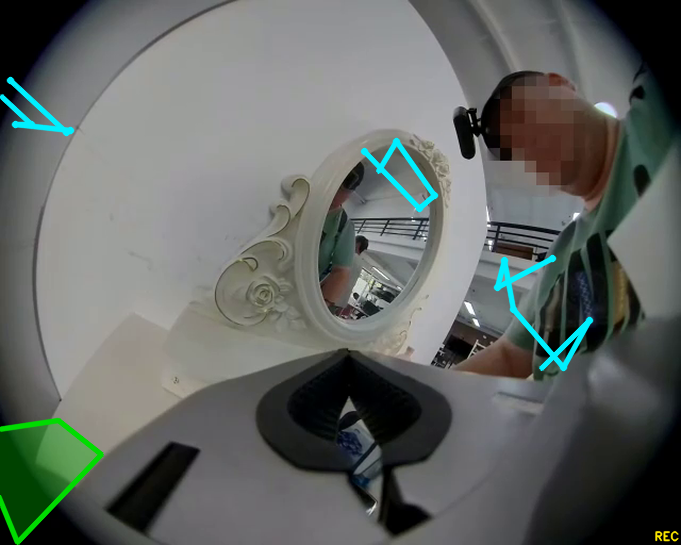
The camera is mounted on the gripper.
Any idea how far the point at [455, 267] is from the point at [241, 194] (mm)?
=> Just about 966mm.
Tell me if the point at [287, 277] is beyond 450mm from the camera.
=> nope
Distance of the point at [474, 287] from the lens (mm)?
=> It's about 3372mm away.
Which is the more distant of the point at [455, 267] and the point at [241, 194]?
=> The point at [455, 267] is more distant.
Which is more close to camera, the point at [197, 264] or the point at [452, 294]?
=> the point at [197, 264]
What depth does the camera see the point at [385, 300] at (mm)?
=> Looks like 564mm.
